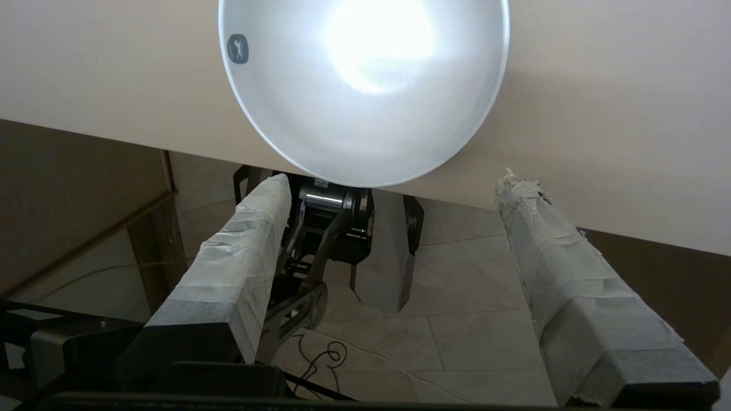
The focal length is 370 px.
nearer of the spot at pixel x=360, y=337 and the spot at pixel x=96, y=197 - The spot at pixel x=96, y=197
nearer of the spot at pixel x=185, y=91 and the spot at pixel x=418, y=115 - The spot at pixel x=418, y=115
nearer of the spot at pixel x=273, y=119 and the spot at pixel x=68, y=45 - The spot at pixel x=273, y=119
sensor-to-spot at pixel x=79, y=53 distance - 223 millimetres
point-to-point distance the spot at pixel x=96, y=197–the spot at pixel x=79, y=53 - 1192 millimetres
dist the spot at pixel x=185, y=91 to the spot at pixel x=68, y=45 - 78 millimetres
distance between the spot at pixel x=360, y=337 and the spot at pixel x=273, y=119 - 1642 millimetres
